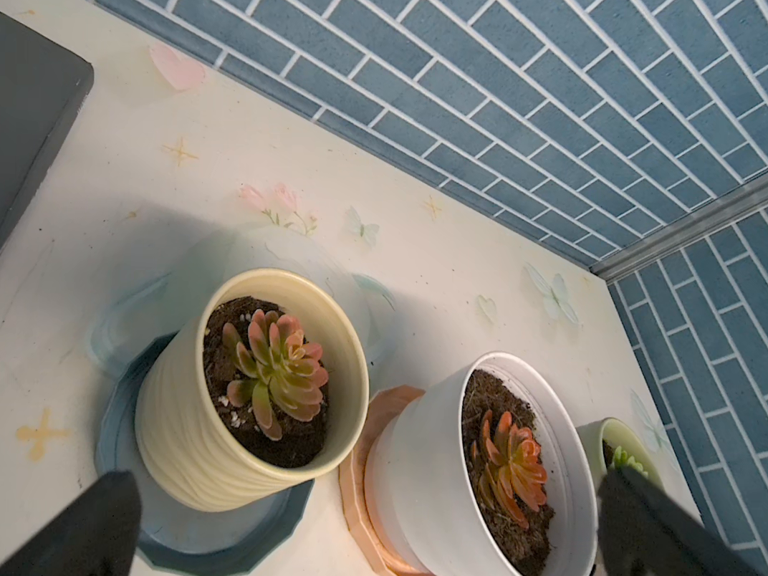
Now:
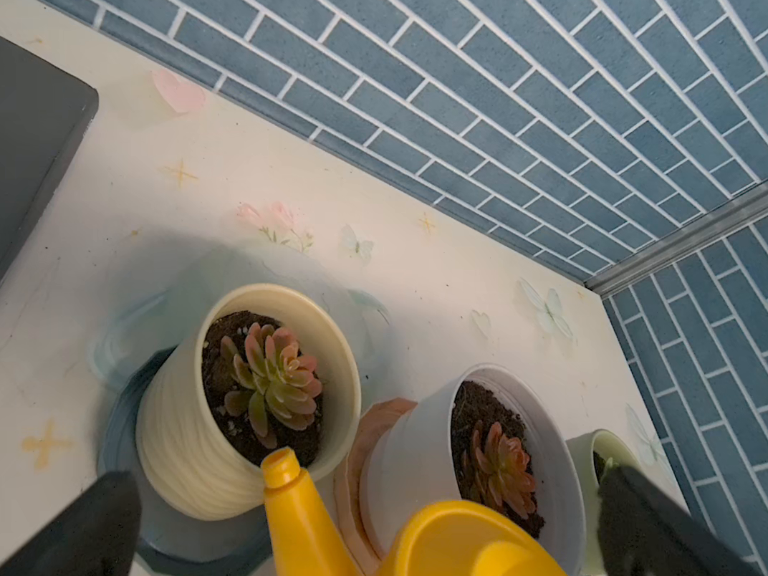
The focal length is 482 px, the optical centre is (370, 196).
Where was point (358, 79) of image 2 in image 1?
[364, 56]
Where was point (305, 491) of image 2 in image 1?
moved
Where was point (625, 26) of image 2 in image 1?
[643, 4]
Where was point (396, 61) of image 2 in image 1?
[404, 38]
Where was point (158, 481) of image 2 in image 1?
[158, 471]
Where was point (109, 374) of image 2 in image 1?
[107, 361]
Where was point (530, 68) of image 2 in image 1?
[542, 47]
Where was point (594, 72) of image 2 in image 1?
[609, 52]
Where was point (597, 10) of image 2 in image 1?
out of view
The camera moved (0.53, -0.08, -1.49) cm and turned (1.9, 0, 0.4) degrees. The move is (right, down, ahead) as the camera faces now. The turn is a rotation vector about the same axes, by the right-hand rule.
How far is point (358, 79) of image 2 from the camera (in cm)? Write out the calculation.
Same point in image 1: (364, 56)
Lens distortion: small, but non-square pixels can throw off triangulation
Depth by eye ≈ 54.5 cm
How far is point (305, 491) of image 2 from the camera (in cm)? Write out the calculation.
Same point in image 1: it moved, so can't triangulate
Depth by eye ≈ 20.4 cm
